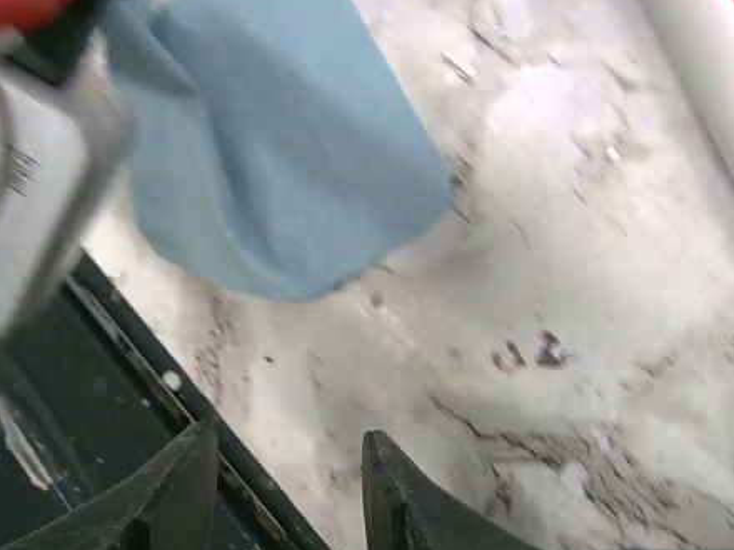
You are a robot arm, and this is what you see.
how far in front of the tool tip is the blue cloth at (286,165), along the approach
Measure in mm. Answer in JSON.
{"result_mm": 111}
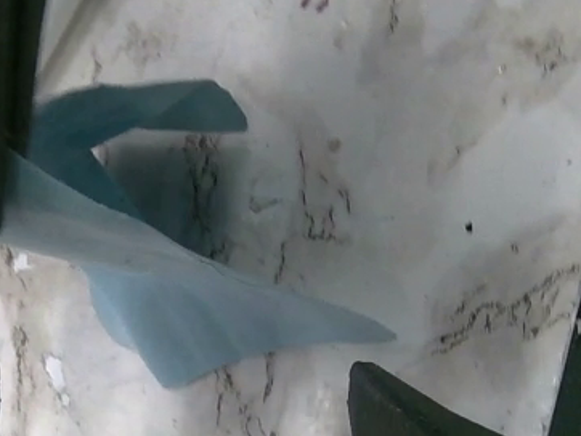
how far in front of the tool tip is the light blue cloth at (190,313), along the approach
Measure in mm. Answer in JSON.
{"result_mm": 42}
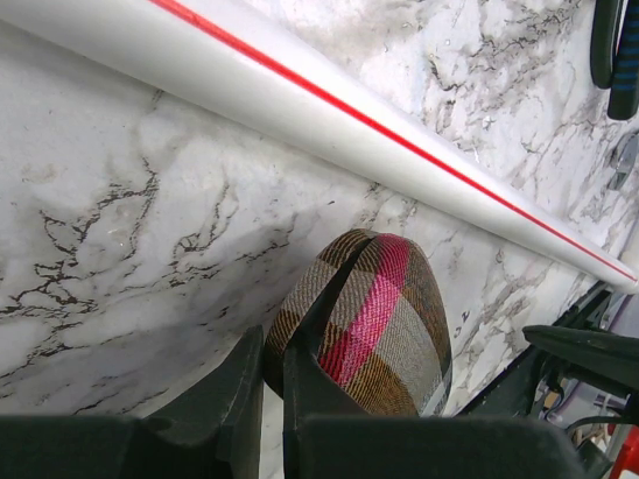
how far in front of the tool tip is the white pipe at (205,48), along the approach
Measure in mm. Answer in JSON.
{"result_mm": 14}
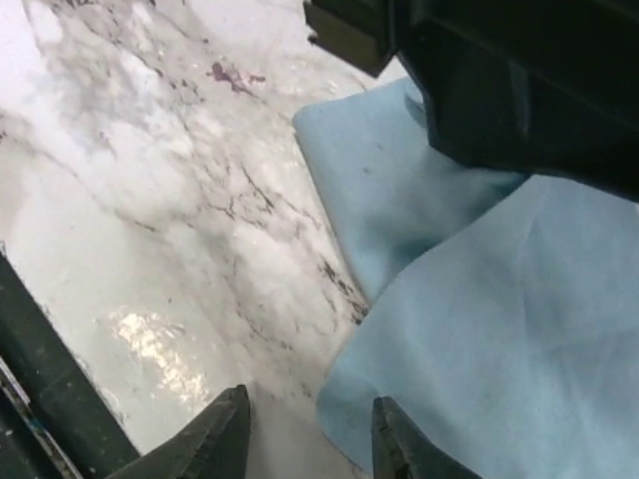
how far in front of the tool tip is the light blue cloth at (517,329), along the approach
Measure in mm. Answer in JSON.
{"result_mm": 17}
